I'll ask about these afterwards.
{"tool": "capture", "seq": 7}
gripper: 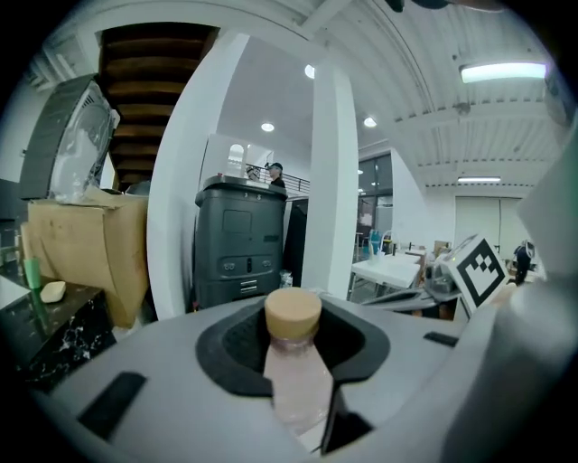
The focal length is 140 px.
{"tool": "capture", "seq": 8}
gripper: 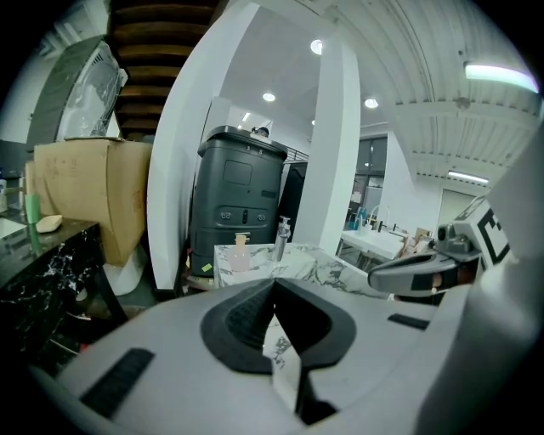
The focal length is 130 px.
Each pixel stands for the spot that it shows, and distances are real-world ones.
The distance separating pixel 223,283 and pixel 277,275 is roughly 0.2 m.
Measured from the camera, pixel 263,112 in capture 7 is 3.7 m away.
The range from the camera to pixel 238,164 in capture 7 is 1.6 m.
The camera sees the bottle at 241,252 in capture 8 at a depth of 0.4 m.
